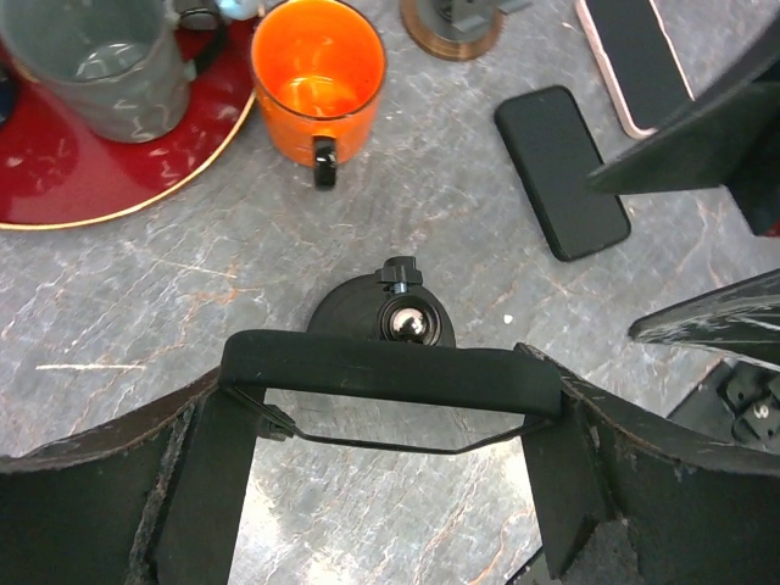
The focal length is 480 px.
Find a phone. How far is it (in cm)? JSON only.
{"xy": [542, 128], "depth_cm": 40.9}
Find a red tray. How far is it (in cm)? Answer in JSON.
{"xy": [66, 177], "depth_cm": 34.0}
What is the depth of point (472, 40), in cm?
41.1
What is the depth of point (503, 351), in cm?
10.5
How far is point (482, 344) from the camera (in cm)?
38.0
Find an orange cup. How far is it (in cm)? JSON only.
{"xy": [318, 54], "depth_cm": 35.6}
